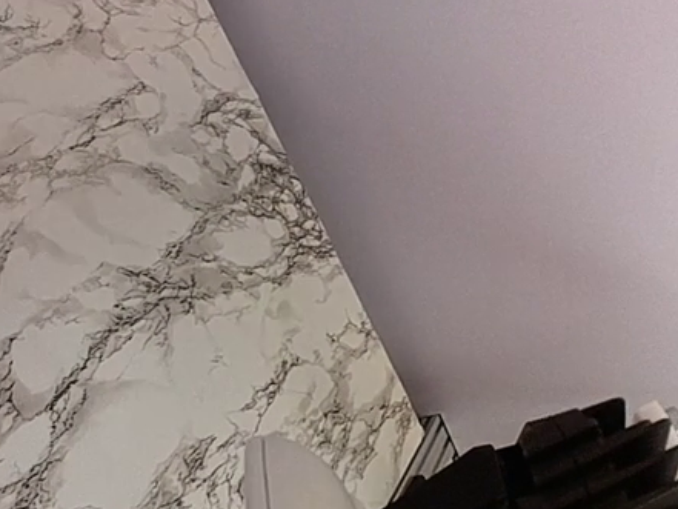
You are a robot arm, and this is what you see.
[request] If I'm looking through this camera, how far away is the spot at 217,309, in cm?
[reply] 45.4 cm from the camera.
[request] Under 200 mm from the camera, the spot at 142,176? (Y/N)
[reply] N
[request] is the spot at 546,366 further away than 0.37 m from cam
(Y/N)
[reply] Y
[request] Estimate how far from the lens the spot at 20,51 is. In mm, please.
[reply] It's about 358 mm away.
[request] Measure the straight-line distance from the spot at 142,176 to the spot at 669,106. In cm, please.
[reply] Estimated: 53.3 cm.
